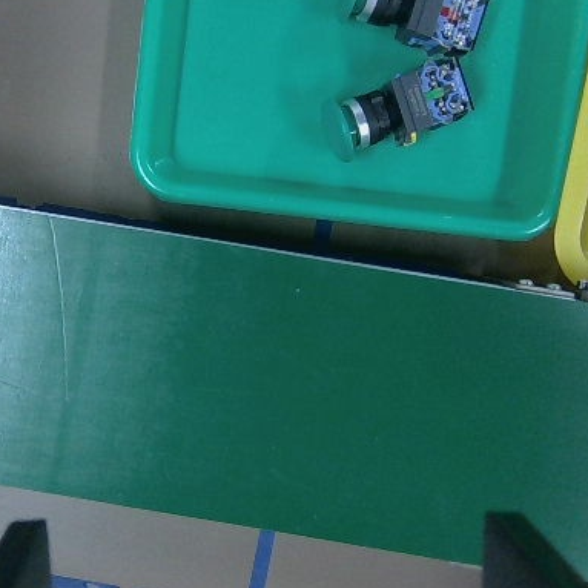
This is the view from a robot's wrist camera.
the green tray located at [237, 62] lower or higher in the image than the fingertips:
higher
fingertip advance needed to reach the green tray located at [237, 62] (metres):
0.290
